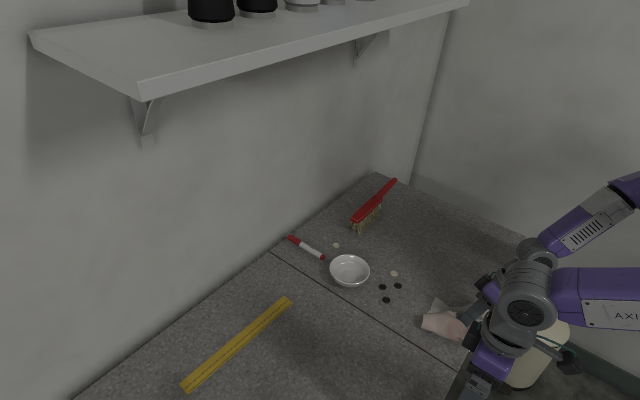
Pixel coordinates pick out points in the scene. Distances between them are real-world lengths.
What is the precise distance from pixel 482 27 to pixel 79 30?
141.6 cm

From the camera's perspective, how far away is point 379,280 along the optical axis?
1.061 meters

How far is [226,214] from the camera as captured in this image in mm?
928

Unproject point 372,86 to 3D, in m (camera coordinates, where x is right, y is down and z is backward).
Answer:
(0.171, -0.369, -1.251)

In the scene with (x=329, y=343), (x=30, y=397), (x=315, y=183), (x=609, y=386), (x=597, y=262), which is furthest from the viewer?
(x=609, y=386)

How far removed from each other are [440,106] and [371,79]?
1.993ft

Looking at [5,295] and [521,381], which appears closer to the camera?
[5,295]

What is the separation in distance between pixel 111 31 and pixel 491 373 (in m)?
0.694

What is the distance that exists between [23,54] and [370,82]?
937 mm

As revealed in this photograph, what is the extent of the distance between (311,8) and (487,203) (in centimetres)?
140.2

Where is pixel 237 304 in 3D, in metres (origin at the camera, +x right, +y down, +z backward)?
(-0.207, 0.262, -0.966)

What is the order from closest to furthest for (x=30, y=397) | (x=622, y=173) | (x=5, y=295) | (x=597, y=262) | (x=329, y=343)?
1. (x=5, y=295)
2. (x=30, y=397)
3. (x=329, y=343)
4. (x=622, y=173)
5. (x=597, y=262)

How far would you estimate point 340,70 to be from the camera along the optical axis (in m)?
1.065

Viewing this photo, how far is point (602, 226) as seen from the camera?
78.3 centimetres

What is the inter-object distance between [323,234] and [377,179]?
39.1cm

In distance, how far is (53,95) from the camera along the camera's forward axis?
529 millimetres

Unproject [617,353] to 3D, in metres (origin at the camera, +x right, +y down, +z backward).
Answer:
(1.321, 0.682, -1.710)

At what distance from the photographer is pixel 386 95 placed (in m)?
1.361

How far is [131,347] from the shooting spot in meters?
0.854

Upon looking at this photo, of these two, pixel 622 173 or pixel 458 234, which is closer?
pixel 458 234

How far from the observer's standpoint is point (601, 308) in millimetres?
438

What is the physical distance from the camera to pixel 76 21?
515mm

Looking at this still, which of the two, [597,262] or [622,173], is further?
[597,262]
